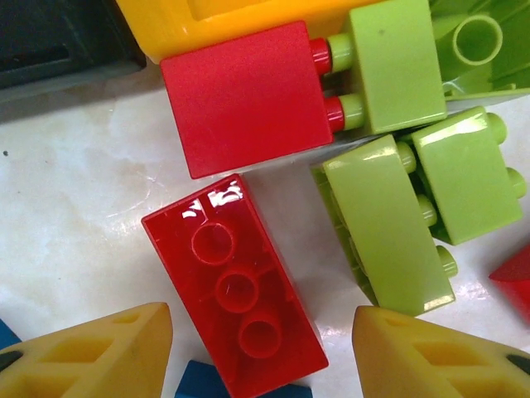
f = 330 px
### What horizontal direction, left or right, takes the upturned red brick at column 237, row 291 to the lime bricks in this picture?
Right.

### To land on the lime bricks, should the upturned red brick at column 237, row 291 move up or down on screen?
Up.

